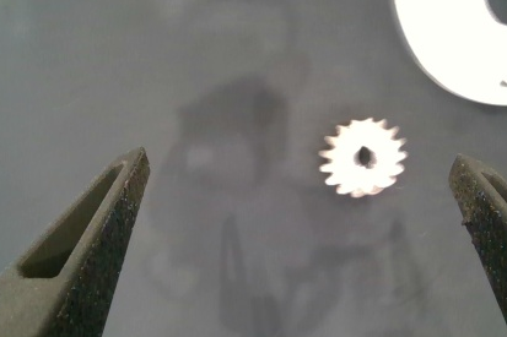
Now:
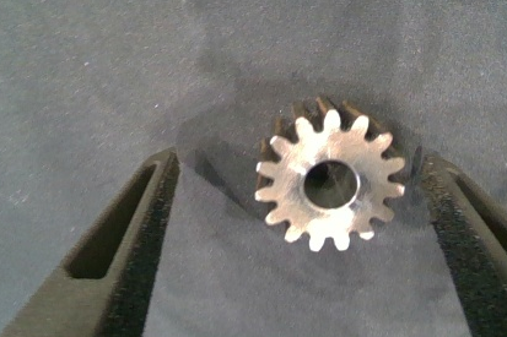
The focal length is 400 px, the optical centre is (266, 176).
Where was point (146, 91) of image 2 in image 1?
[271, 85]
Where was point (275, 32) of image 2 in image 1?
[347, 78]
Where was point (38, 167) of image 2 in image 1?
[190, 106]
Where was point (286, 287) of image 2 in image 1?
[303, 227]
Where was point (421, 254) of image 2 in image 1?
[384, 226]
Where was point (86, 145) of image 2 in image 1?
[224, 103]
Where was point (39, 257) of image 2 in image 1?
[159, 163]
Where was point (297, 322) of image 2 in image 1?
[301, 254]
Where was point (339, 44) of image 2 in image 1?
[375, 95]
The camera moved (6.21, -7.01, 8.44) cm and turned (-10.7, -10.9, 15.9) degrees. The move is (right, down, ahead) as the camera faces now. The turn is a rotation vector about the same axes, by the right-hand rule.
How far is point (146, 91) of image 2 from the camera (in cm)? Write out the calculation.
Same point in image 1: (271, 85)
Lens distortion: small
With the camera's turn undone = (271, 85) rotated by (10.7, 10.9, -15.9) degrees = (312, -8)
Parallax in x = 312 - 146 = 166 px
Pixels from centre = 312 - 266 = 46 px
Depth = (focal length * move right - pixels from centre * move ahead) / parallax = (400 * 6.21 - 46 * 8.44) / 166 = (2484 - 388.24) / 166 = 2095.76 / 166 = 12.6 cm
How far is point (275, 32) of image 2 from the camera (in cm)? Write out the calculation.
Same point in image 1: (347, 78)
Lens distortion: small
With the camera's turn undone = (347, 78) rotated by (10.7, 10.9, -15.9) degrees = (393, -46)
Parallax in x = 393 - 275 = 118 px
Pixels from centre = 393 - 266 = 127 px
Depth = (focal length * move right - pixels from centre * move ahead) / parallax = (400 * 6.21 - 127 * 8.44) / 118 = (2484 - 1071.88) / 118 = 1412.12 / 118 = 12.0 cm
